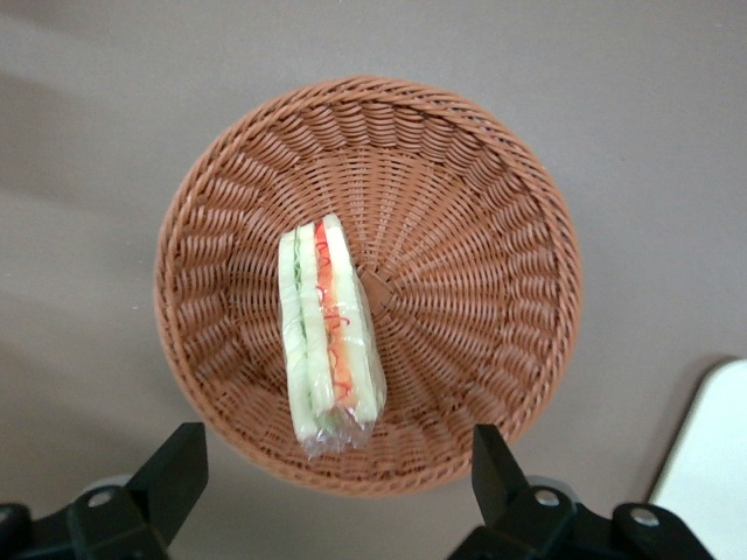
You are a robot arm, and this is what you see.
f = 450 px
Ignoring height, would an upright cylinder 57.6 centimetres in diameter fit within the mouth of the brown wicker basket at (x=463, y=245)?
no
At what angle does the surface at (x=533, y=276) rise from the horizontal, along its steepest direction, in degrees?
58
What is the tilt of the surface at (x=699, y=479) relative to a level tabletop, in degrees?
2
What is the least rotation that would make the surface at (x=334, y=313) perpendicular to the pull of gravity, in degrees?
39
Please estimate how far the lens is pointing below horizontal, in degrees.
81
